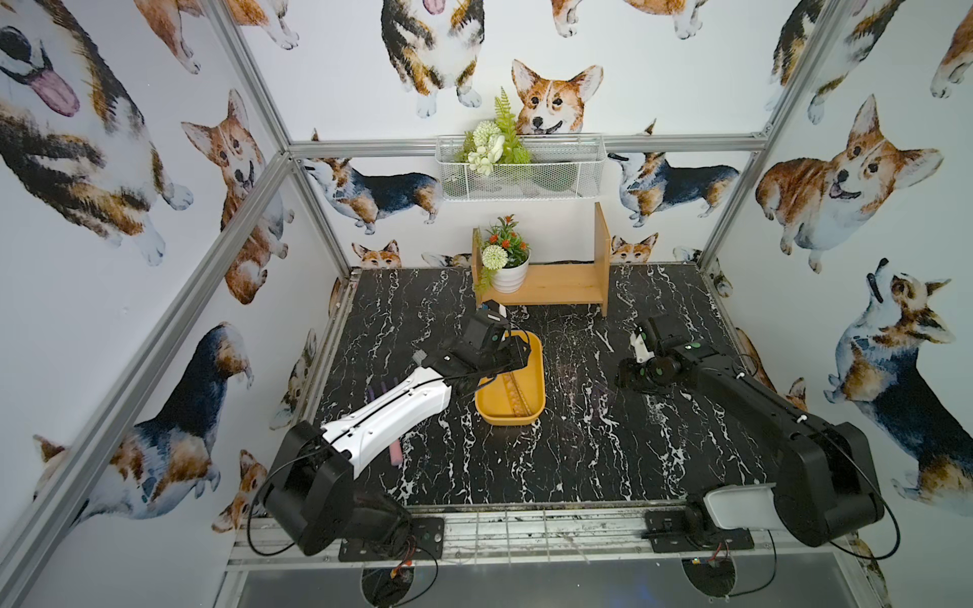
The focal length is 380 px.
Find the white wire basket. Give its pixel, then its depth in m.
(473, 167), 0.848 m
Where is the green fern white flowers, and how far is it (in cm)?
(488, 144), 81.0 cm
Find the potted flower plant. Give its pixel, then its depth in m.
(504, 255), 0.954 m
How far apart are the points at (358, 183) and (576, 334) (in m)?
0.734
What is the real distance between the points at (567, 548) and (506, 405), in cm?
32.2
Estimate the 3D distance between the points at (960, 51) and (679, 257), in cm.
75.6
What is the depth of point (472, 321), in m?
0.633
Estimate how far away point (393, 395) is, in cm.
52.3
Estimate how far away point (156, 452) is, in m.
0.586
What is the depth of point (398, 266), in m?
1.270
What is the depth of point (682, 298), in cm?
116.3
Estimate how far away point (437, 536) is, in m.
0.754
